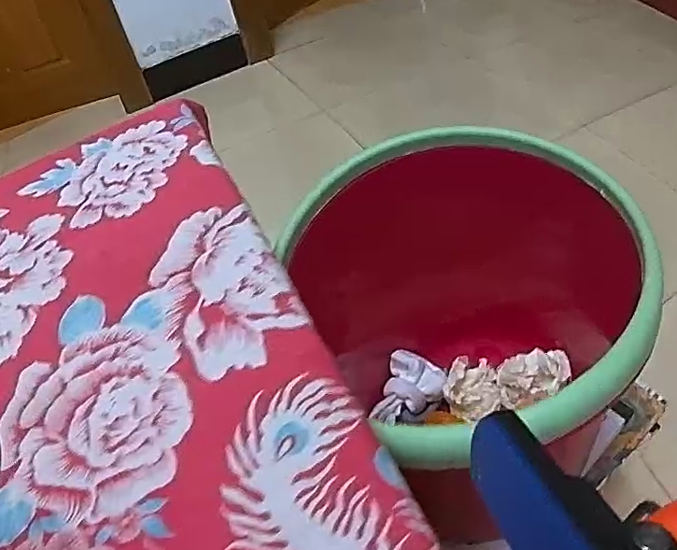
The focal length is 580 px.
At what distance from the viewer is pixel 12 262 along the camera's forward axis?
14.29 inches

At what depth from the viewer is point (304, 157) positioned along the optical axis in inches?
54.54

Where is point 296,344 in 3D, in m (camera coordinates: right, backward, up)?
(-0.020, -0.272, -0.033)

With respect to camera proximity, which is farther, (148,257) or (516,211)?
(516,211)

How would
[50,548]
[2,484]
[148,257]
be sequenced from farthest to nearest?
[148,257], [2,484], [50,548]

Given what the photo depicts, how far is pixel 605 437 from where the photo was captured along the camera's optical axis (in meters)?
0.472

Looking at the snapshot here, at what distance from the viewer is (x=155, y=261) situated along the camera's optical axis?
0.335 m

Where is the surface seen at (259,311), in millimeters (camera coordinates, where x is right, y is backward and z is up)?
(-40, -292, -19)

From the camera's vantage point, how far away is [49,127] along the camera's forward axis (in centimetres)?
183.2

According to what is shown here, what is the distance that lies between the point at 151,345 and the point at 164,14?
165.5 cm

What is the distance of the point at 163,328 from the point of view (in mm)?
295

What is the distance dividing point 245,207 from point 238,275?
0.063 metres

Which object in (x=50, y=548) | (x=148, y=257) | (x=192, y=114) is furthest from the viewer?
(x=192, y=114)

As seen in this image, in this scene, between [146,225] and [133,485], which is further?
[146,225]

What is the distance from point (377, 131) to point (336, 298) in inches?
41.69

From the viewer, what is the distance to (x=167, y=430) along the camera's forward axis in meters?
0.248

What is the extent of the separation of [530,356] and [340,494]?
323 mm

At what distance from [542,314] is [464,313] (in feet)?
0.236

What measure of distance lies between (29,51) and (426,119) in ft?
4.644

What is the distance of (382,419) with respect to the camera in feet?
1.637

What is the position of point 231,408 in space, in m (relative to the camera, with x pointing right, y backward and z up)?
(-0.047, -0.253, -0.061)

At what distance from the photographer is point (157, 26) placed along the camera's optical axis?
5.391 feet

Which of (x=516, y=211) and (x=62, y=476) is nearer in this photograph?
(x=62, y=476)
